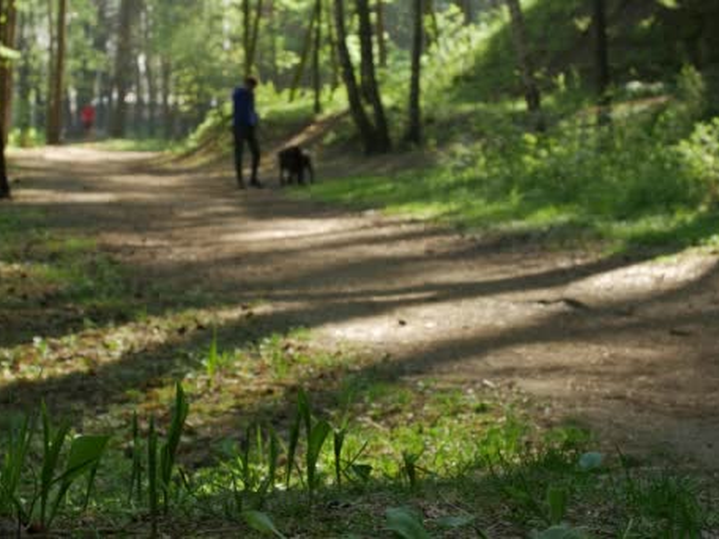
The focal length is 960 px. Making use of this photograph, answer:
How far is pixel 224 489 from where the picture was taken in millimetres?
3060

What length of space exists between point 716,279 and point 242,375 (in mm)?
4719

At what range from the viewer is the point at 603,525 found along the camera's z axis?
99.2 inches

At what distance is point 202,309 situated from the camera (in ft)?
26.6

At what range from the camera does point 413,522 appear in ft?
6.63

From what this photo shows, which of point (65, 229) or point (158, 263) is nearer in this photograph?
point (158, 263)

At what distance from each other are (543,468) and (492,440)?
1.18 m

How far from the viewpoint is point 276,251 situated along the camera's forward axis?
11588 mm

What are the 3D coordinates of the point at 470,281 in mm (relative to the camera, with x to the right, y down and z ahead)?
(1078, 115, 9383)

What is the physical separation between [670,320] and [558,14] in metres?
23.4

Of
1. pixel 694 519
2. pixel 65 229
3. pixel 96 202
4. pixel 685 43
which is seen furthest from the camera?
pixel 685 43

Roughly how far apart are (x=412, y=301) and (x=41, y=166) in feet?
68.5

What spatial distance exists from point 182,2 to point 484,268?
236ft

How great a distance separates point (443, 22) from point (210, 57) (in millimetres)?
24734

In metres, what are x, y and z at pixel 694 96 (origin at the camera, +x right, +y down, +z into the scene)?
(5.45, -2.81, 15.87)

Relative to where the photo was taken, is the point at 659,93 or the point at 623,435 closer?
the point at 623,435

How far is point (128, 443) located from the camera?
4954 mm

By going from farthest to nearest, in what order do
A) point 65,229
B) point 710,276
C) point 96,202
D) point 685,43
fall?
point 685,43, point 96,202, point 65,229, point 710,276

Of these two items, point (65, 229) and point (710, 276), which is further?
point (65, 229)

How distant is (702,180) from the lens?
11.4 meters

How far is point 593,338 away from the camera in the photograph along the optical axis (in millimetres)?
7026

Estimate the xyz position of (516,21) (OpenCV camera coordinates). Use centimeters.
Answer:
(293, -464, 1808)

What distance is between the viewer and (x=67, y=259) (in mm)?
10101
